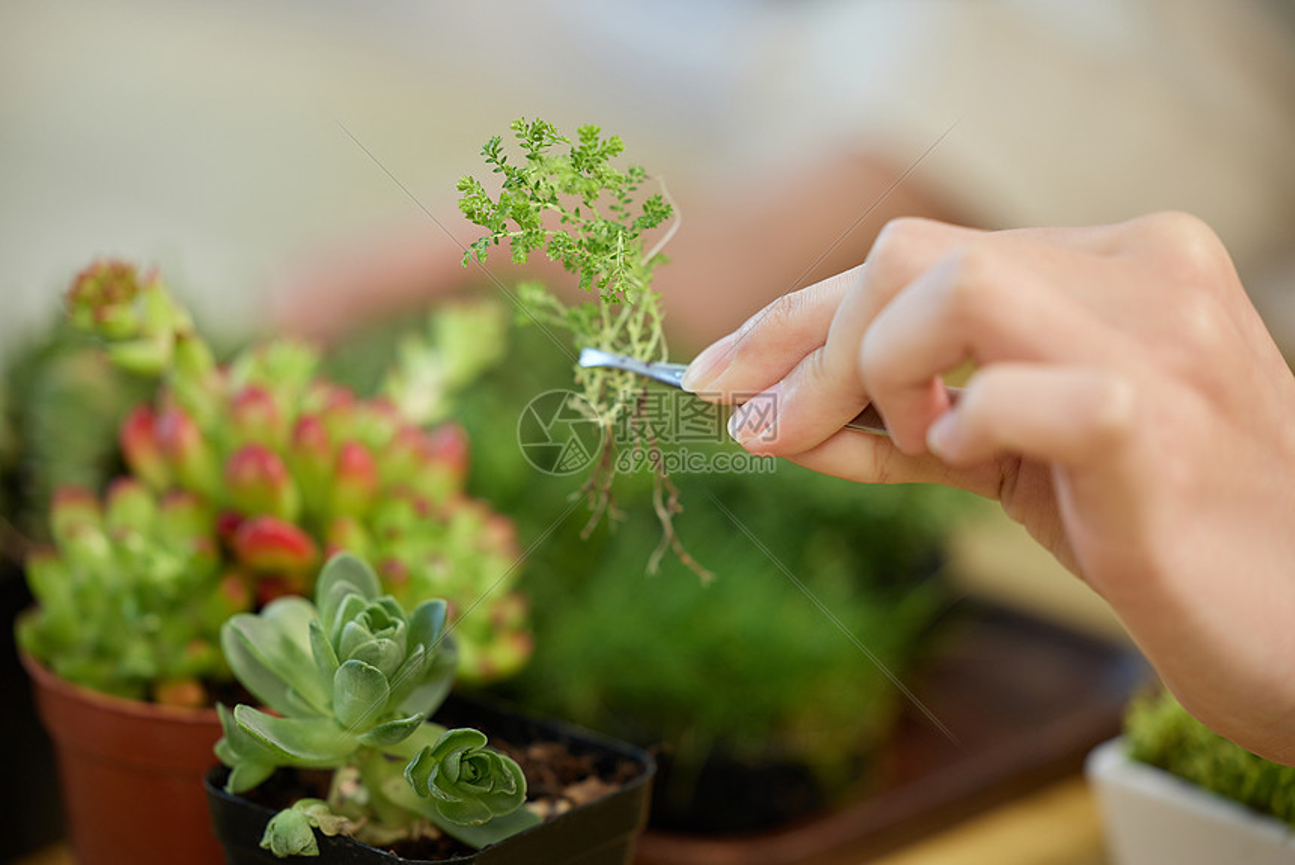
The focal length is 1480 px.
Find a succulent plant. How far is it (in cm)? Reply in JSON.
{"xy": [315, 460], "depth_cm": 33.6}
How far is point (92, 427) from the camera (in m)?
0.416
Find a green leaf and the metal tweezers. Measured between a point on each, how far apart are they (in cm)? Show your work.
Green leaf: pixel (297, 737), depth ~ 26.5 cm
Metal tweezers: pixel (676, 379), depth ~ 29.2 cm
Gap in the image plane ~ 9.5 cm
Depth gap = 29.2 - 26.5 = 2.7 cm
Straight-line distance = sqrt(gap in the image plane**2 + depth gap**2) = sqrt(9.5**2 + 2.7**2) = 9.9 cm
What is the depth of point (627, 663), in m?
0.424
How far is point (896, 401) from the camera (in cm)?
24.8
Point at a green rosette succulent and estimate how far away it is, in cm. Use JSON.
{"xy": [360, 716], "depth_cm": 26.5}
